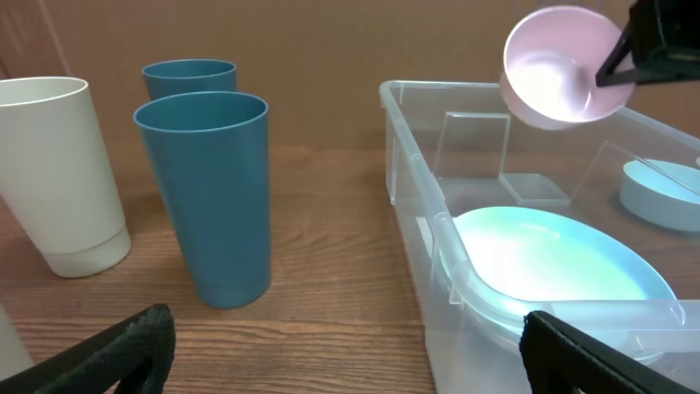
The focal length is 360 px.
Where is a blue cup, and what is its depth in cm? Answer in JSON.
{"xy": [224, 233], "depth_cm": 25.9}
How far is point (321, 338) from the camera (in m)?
0.282
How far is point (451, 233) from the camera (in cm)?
18.3
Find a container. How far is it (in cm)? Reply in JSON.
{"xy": [473, 162], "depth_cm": 49.3}
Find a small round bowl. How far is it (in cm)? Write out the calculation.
Position in the image: (657, 198)
Edges: (657, 225), (667, 162)
Apparent size = sqrt((667 - 657)**2 + (225 - 162)**2) = 64 px
Physical size ~ 5.8 cm
Distance from the camera = focal length * physical size / apparent size = 360 * 5.8 / 64 = 32.6 cm
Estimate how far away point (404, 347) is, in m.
0.277
